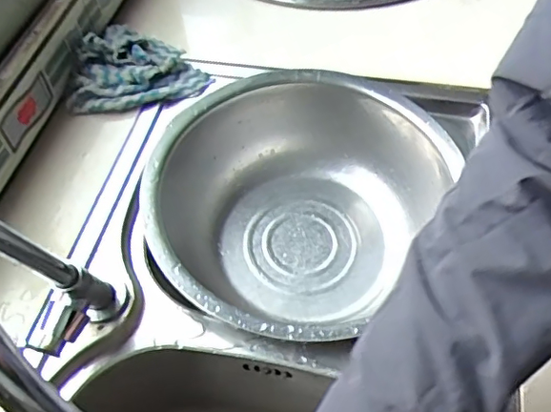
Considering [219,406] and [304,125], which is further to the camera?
[304,125]

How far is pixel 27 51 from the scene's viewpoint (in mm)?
590

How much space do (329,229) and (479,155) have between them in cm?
31.3

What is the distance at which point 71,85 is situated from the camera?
64.1 centimetres

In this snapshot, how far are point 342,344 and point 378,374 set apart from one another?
14.0 centimetres

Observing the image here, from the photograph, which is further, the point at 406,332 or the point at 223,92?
the point at 223,92

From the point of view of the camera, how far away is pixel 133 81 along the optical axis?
2.093 feet

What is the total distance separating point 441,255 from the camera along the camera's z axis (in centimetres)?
32.9

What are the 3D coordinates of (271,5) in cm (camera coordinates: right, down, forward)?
(-0.6, -27.0, 75.3)

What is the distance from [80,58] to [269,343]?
1.326 ft

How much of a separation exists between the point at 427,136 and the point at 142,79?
0.323 metres

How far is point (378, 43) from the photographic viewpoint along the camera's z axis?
788 millimetres

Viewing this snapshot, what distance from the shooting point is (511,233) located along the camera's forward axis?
31.2cm

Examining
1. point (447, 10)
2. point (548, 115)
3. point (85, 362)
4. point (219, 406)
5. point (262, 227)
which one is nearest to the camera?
point (548, 115)

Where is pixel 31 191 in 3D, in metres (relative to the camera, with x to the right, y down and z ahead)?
(-0.250, -0.015, 0.575)

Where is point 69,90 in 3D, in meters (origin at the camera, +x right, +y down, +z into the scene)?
(-0.235, -0.132, 0.639)

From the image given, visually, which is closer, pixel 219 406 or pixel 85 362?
pixel 85 362

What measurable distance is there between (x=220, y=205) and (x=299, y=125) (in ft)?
0.427

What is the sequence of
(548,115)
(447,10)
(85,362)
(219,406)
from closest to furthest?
(548,115) < (85,362) < (219,406) < (447,10)

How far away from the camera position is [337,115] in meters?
0.640

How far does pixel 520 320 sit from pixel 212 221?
38.9 centimetres

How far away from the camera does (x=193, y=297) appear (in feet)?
1.547

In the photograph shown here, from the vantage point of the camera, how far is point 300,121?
644 mm
